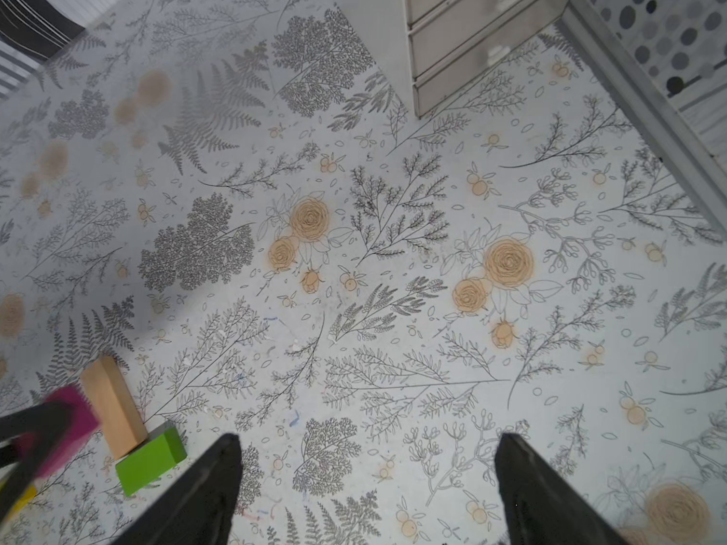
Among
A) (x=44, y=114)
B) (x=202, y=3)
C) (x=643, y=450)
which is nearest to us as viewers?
(x=643, y=450)

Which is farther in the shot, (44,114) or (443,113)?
(44,114)

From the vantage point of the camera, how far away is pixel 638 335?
249 mm

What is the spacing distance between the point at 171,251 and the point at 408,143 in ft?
0.863

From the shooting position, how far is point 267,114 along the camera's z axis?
1.090 ft

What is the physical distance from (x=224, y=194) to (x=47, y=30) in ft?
1.065

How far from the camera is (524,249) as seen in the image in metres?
0.272

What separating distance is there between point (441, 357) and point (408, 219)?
116 mm

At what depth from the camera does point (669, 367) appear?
0.243 m

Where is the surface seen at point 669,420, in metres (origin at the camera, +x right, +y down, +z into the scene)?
(0.228, 0.103, 0.239)

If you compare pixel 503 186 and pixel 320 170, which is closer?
pixel 503 186

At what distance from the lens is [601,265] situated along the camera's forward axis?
0.259 m

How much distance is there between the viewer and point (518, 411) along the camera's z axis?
0.261 metres

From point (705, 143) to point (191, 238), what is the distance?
492 millimetres

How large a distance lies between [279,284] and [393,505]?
205 mm

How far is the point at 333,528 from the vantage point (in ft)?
0.927

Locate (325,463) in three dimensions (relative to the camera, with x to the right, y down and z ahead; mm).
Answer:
(-33, 156, 289)

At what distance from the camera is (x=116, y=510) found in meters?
0.328

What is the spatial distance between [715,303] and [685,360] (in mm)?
47

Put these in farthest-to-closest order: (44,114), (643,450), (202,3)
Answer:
1. (44,114)
2. (202,3)
3. (643,450)

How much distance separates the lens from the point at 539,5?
9.77 inches

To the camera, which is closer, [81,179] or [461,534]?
[461,534]

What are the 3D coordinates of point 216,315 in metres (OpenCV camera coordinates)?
(-0.145, 0.039, 0.324)
